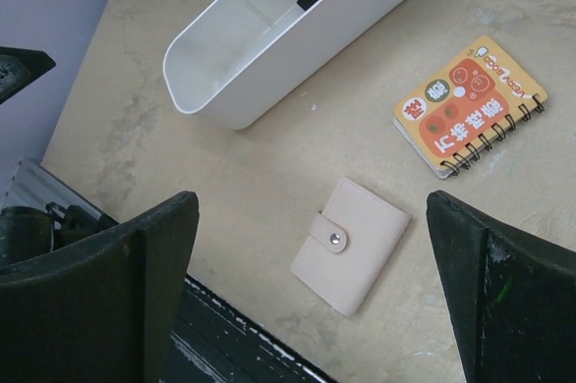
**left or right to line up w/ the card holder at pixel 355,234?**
right

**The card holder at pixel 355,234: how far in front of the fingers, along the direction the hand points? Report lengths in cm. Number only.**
8.2

